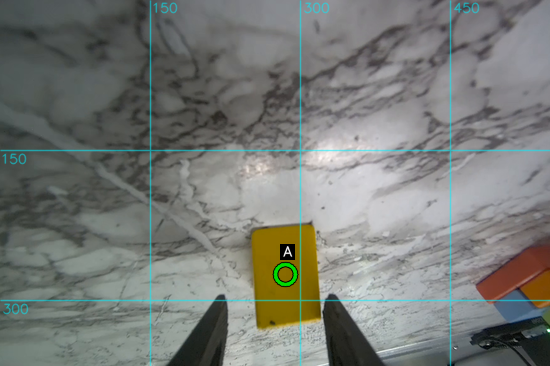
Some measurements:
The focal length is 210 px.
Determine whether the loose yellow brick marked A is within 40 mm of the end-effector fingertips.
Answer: yes
